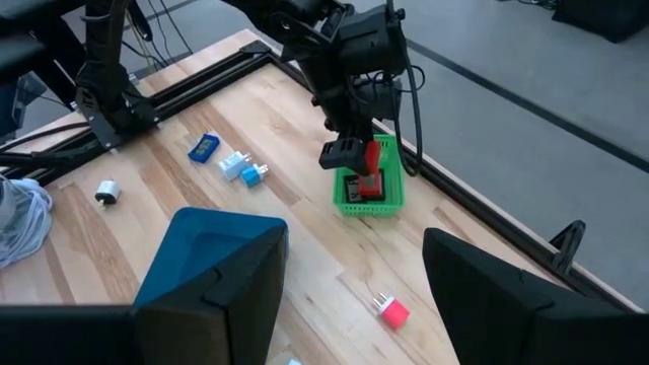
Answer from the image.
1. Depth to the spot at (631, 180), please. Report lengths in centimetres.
162.3
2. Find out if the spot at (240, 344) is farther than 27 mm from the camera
Yes.
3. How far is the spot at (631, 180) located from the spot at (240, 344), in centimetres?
219.2
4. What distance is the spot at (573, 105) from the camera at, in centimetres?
194.1
